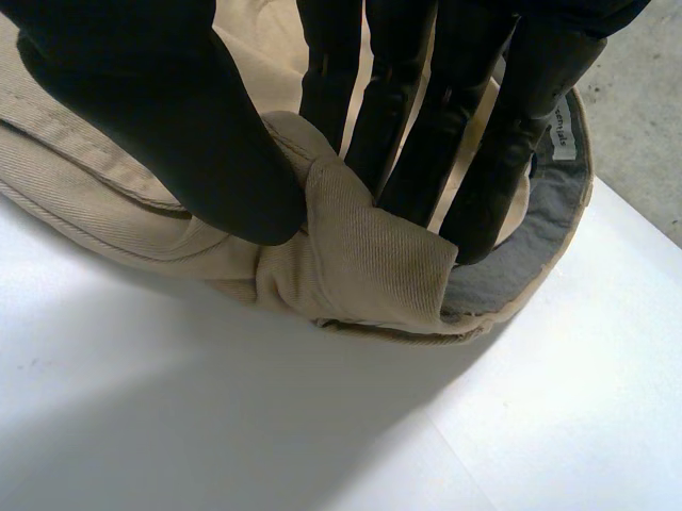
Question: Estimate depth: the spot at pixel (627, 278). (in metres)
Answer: 0.415 metres

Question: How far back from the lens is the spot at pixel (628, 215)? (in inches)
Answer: 20.0 inches

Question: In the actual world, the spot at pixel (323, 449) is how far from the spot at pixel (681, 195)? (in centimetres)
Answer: 55.1 centimetres

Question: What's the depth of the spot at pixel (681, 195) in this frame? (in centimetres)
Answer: 50.9 centimetres

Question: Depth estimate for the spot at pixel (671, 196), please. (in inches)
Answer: 20.3 inches

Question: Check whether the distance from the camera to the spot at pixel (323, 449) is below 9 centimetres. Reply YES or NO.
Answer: NO

